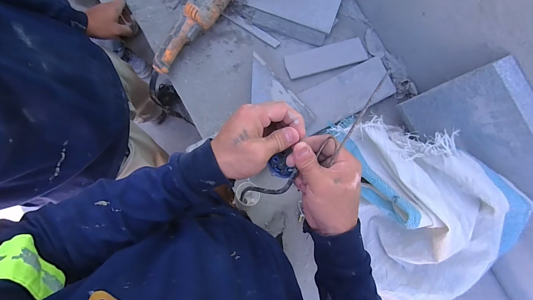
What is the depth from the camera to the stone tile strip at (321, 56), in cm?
59.8
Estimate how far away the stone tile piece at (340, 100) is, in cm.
59.0
